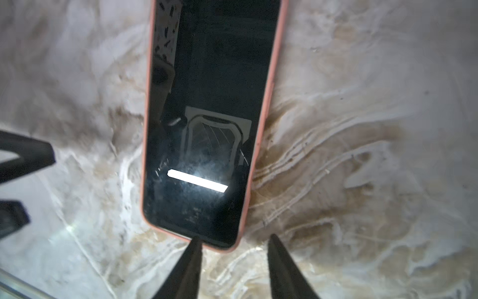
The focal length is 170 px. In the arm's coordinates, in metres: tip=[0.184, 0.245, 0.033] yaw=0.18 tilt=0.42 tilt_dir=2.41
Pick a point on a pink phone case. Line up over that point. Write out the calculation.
Pink phone case: at (246, 201)
Spot straight below the gripper: (239, 230)
Offset right in the image ≈ 0.004 m
Offset up in the image ≈ 0.018 m
Image right, in the arm's axes = (cos(yaw), sin(yaw)) = (cos(0.18), sin(0.18)) = (0.984, 0.179)
Image up, in the arm's axes = (-sin(yaw), cos(yaw)) = (-0.179, 0.984)
Move = offset right · image right + offset up · image up = 0.004 · (0.984, 0.179) + 0.018 · (-0.179, 0.984) = (0.001, 0.018) m
Target = tip + move = (0.184, 0.245) + (0.001, 0.018) = (0.185, 0.263) m
Length of the move = √(0.001² + 0.018²) = 0.018 m
Lined up before the move (within 0.02 m)? 0.018 < 0.02, so yes
